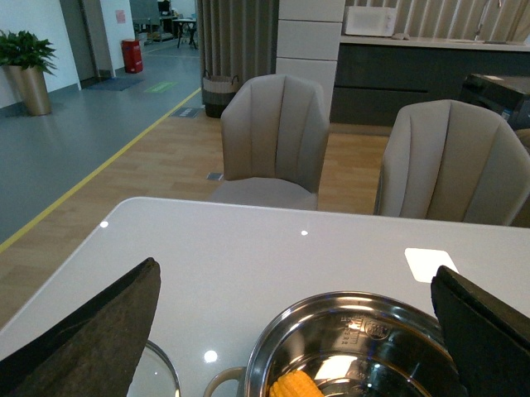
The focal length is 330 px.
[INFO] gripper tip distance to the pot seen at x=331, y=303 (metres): 0.288
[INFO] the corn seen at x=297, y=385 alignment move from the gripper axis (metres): right 0.025, down 0.258
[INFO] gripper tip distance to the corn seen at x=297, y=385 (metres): 0.285
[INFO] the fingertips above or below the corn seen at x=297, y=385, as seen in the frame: above
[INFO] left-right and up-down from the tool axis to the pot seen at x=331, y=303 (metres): right 0.066, down 0.211
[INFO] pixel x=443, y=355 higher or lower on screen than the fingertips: lower
